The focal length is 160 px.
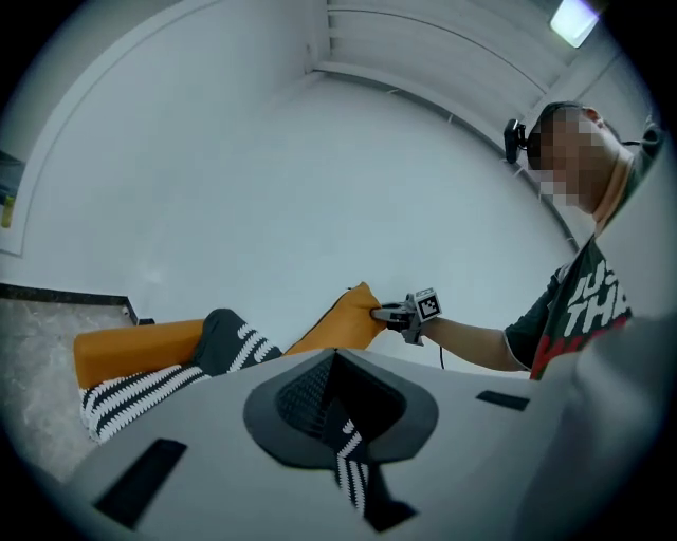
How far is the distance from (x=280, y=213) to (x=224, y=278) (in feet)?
1.515

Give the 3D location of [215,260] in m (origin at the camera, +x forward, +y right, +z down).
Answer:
(0.766, -0.685, -0.059)

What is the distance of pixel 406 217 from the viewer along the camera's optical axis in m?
0.794

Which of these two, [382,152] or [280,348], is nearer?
[280,348]

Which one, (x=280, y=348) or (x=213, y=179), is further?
(x=213, y=179)

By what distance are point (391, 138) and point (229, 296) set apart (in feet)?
4.548

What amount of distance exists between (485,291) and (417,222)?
59.4cm

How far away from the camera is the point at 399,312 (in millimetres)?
418

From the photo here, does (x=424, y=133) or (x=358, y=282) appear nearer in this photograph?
(x=358, y=282)

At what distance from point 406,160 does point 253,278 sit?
1133 mm

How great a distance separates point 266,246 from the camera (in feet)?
2.535

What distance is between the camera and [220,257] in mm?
767

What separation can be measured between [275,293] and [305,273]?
17.8cm

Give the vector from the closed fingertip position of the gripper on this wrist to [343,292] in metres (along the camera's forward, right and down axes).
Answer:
(0.639, 0.019, 0.048)

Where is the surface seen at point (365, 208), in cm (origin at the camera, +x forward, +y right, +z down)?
(79.7, 14.6, -32.7)

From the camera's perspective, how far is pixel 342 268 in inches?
30.00

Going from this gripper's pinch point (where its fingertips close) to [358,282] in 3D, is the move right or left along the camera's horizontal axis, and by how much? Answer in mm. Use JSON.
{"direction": "right", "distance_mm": 89}

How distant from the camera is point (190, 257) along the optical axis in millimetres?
767

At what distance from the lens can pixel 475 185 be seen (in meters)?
0.820

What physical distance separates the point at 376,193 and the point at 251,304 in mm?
879

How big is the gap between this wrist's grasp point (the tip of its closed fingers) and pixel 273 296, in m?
0.717

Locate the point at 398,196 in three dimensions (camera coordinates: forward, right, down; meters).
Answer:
(0.807, 0.336, -0.417)

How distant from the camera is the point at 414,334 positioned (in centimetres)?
40.1

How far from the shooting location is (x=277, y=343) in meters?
0.718

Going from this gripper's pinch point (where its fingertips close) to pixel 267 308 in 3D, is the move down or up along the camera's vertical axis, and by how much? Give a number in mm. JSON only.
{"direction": "down", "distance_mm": 130}
